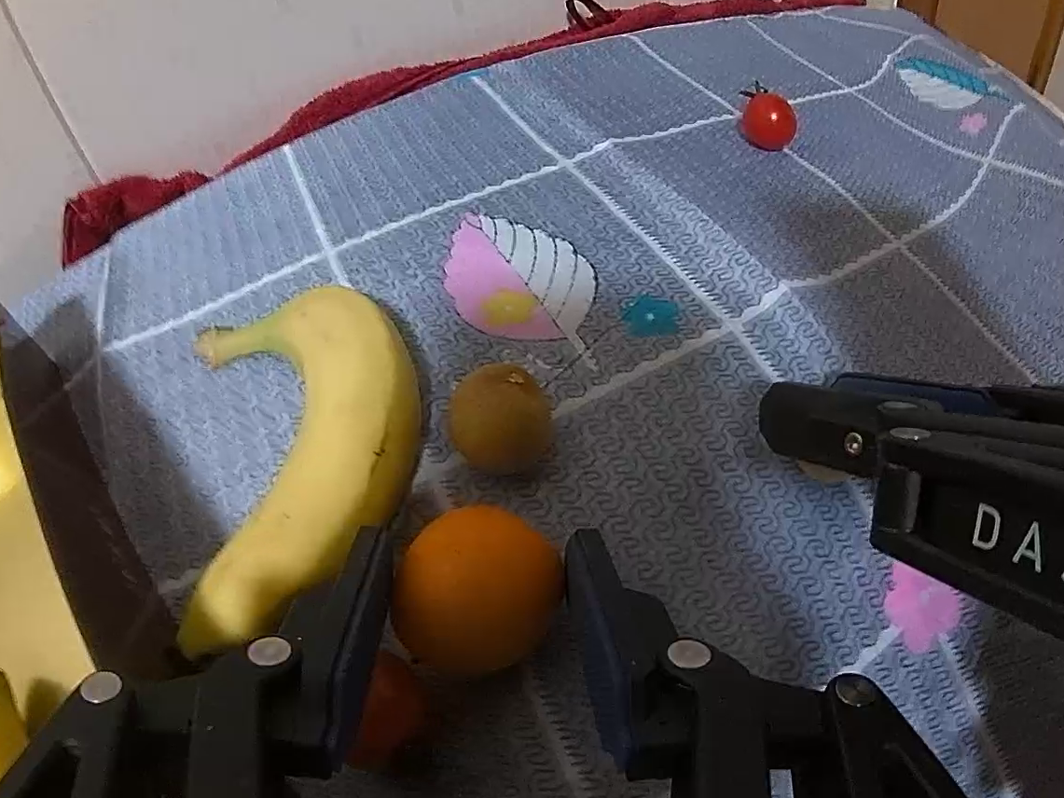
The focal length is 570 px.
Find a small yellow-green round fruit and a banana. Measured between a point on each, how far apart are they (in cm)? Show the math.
Small yellow-green round fruit: at (498, 404), depth ≈ 14.1 cm
Banana: at (348, 467), depth ≈ 13.2 cm
Difference across the image ≈ 3.9 cm
Depth difference = 14.1 - 13.2 = 0.9 cm
Straight-line distance = √(difference across the image² + depth difference²) = √(3.9² + 0.9²) = 4.0 cm
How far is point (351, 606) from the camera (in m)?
0.089
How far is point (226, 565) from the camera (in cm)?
12.1
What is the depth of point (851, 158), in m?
0.215
